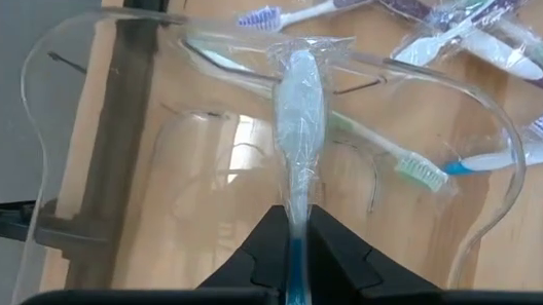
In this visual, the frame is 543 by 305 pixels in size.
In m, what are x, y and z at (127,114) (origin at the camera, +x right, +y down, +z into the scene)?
(-0.093, -0.024, 0.213)

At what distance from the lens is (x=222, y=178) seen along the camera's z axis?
21.2 cm

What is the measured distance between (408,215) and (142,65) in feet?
0.639

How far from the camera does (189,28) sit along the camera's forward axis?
217 millimetres

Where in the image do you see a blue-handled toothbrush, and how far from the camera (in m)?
(298, 113), 0.097 m

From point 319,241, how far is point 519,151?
0.182 metres

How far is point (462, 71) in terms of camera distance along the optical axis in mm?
211

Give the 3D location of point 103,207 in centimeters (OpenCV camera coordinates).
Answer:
(-10.6, 3.5, 20.8)

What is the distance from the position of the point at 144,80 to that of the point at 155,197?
0.251 ft

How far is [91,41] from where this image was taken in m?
0.218

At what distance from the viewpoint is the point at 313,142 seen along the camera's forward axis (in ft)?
0.314

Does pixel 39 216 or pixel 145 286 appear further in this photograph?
pixel 145 286

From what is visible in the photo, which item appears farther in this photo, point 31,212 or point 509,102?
point 509,102

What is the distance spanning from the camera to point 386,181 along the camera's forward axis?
20.9cm

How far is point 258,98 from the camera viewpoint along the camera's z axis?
8.45 inches

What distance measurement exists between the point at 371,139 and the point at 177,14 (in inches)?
5.92

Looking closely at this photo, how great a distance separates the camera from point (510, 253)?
20.4 cm

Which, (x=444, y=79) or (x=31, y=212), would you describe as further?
(x=444, y=79)

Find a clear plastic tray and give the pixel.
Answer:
(62, 175)
